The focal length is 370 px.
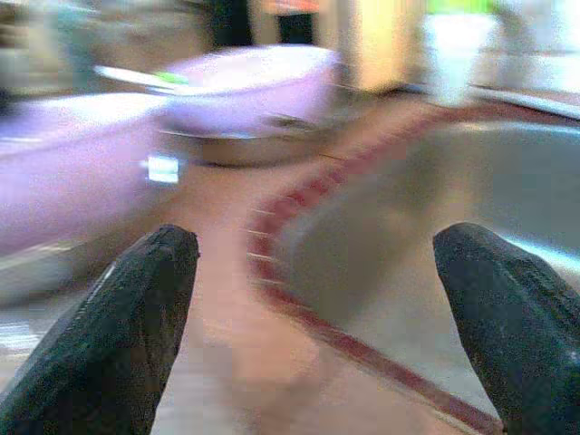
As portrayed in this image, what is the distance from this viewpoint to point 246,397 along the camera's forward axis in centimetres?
11.4

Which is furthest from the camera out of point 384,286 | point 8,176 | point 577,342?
point 384,286

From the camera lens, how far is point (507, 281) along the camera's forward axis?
0.069m

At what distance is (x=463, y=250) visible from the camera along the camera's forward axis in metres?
0.085

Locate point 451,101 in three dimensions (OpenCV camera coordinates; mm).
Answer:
(163, -111, 366)

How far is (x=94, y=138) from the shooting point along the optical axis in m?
0.147

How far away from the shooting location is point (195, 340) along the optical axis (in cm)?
13.6

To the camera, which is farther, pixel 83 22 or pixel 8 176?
pixel 83 22

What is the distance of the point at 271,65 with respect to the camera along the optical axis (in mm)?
331

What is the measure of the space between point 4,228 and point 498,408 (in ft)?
0.574

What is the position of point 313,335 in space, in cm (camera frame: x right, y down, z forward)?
(0.8, 4.5, 13.4)

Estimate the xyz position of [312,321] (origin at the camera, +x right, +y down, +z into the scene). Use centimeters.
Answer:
(0.9, 4.2, 14.2)

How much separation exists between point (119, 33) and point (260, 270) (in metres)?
0.311

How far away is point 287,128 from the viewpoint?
0.262m

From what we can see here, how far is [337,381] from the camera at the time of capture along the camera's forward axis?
0.116 meters

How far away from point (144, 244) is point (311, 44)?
341mm

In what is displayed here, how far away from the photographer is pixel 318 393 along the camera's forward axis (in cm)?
11.3

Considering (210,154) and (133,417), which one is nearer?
(133,417)

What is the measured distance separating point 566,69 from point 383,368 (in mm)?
410

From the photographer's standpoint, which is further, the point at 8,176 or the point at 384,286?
the point at 384,286

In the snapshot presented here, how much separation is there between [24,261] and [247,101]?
0.508 feet

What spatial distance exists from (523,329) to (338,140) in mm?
246

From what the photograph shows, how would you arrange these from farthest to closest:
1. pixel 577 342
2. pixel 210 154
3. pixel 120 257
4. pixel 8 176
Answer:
pixel 210 154, pixel 8 176, pixel 120 257, pixel 577 342
